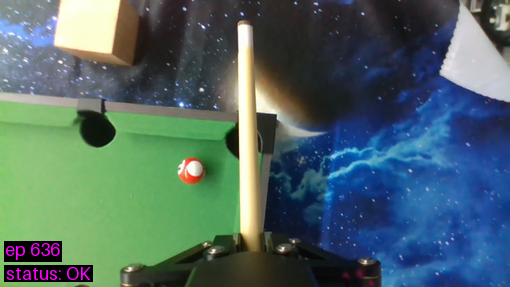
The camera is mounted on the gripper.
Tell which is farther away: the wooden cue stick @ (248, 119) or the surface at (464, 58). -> surface at (464, 58)
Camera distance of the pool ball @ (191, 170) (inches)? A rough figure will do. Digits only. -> 13
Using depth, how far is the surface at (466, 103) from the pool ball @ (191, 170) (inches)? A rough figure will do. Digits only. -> 13
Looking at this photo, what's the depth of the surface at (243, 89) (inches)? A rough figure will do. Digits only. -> 8
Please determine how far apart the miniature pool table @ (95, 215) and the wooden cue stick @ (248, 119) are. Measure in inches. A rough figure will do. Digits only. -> 10
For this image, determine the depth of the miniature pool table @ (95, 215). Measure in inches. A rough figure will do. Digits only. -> 14
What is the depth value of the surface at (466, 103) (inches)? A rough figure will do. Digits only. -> 16
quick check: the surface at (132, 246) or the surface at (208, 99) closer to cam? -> surface at (132, 246)
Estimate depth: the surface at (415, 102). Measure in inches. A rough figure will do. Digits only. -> 16
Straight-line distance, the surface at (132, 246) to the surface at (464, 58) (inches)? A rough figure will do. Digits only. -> 15
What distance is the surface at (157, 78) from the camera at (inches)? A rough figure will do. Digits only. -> 16
